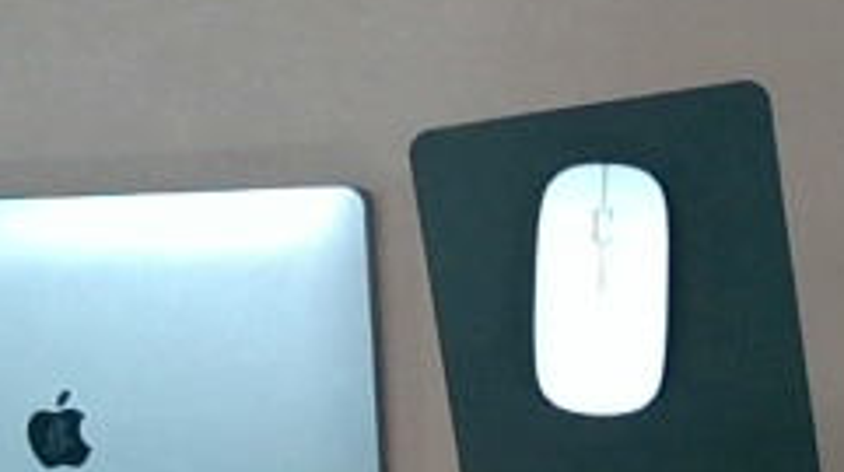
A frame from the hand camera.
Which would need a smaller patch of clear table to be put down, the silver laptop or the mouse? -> the mouse
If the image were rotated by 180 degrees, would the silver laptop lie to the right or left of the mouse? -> right
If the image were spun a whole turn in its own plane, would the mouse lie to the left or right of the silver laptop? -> right
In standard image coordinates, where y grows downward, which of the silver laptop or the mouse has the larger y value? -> the silver laptop
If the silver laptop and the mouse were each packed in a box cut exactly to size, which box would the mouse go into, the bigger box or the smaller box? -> the smaller box
